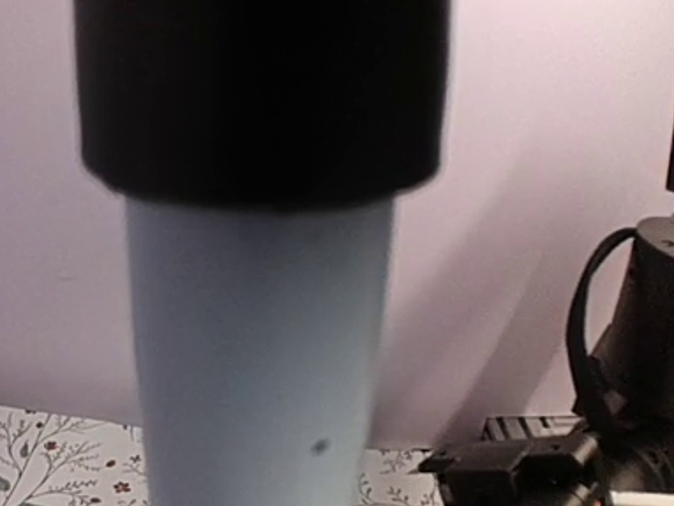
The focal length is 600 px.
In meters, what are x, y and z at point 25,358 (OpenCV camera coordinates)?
(-0.370, 0.127, 0.644)

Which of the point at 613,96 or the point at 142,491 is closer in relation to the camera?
the point at 142,491

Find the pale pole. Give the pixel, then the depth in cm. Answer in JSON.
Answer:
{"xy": [258, 434], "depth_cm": 4.7}

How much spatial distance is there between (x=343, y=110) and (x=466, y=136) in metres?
0.572

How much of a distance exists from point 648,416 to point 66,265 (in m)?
0.579

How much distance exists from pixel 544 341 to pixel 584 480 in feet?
1.797

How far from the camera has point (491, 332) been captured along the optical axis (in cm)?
66.3

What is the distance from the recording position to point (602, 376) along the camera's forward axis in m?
0.220

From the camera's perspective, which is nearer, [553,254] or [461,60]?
[461,60]

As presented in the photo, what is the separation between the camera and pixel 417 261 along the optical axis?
2.066 feet

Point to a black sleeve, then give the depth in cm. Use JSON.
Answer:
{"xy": [263, 11], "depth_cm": 3.6}

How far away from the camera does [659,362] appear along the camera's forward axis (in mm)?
193

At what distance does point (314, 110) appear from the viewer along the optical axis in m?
0.039

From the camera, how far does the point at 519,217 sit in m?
0.619

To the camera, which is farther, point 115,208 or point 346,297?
point 115,208

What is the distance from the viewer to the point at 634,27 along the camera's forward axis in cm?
55.4

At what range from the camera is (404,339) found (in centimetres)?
66.0

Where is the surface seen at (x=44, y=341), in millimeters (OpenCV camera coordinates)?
(-338, 103, 637)

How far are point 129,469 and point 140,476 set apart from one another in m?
0.016
